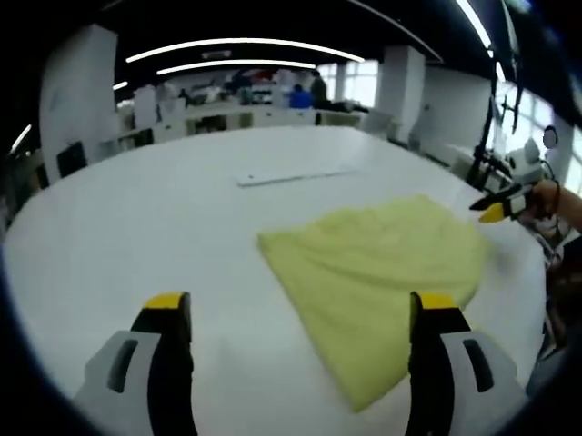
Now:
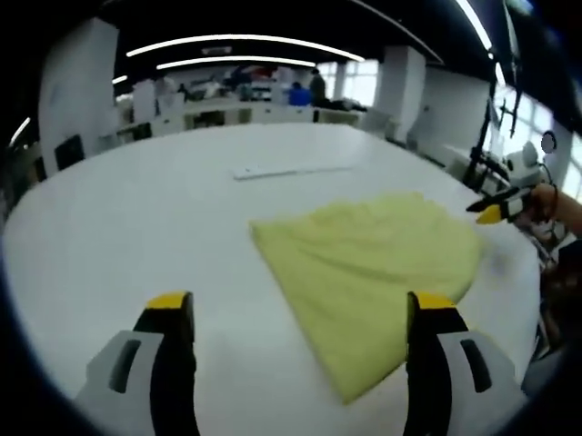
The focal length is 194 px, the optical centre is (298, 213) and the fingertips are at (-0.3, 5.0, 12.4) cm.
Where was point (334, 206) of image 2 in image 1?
[340, 212]
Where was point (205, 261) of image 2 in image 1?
[209, 269]
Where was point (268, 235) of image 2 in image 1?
[274, 244]
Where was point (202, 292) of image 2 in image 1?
[205, 299]
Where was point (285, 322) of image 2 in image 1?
[293, 330]
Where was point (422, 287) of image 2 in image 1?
[426, 289]
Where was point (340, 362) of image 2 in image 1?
[347, 368]
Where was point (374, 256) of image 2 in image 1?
[380, 263]
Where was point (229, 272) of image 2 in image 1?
[234, 280]
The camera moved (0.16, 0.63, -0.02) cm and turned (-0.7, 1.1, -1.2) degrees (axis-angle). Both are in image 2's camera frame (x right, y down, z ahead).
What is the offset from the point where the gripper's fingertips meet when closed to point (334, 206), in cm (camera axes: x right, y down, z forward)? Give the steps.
In image 1: (340, 212)
Lens distortion: small
Corrected for the turn = (340, 212) rotated by (0.7, -1.1, 1.2) degrees = (336, 210)
Shift in y = 210 − 206 = 4 px, too small to triangulate
Depth ≈ 29.4 cm
Right of the camera = (x − centre x) × depth / focal length = (334 − 298) × 29.4 / 194 = 5.5 cm
Down from the camera = (y − centre y) × depth / focal length = (206 − 213) × 29.4 / 194 = -1.1 cm
Offset = (right, down, depth) − fingertips = (5.5, -1.1, 29.4) − (-0.3, 5.0, 12.4) = (5.8, -6.1, 17.0) cm
Would closing now pinch that exact spot? no
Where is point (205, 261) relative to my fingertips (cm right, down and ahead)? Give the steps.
In image 1: (209, 269)
Lens distortion: too large to triangulate
Depth ≈ 18.8 cm
Right of the camera ≈ -10.1 cm
Down from the camera ≈ 5.2 cm
Offset = (right, down, depth) − fingertips = (-10.1, 5.2, 18.8) − (-0.3, 5.0, 12.4) = (-9.8, 0.2, 6.4) cm
Would closing now pinch that exact spot? no
